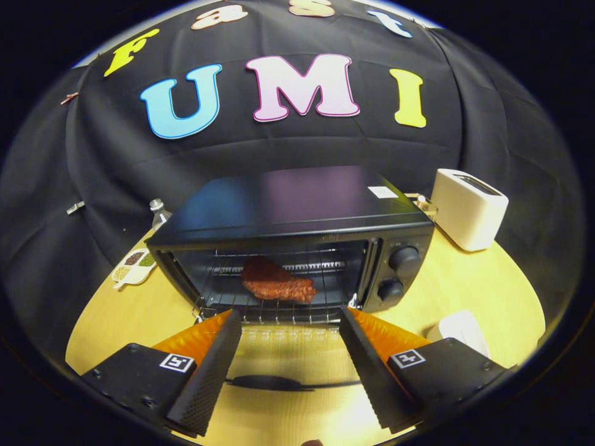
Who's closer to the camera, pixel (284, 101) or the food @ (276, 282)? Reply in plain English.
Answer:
I'd say the food @ (276, 282).
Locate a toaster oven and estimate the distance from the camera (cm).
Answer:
(294, 210), 21 centimetres
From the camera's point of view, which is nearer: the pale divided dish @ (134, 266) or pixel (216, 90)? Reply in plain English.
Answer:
The pale divided dish @ (134, 266) is closer.
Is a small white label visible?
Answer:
Yep
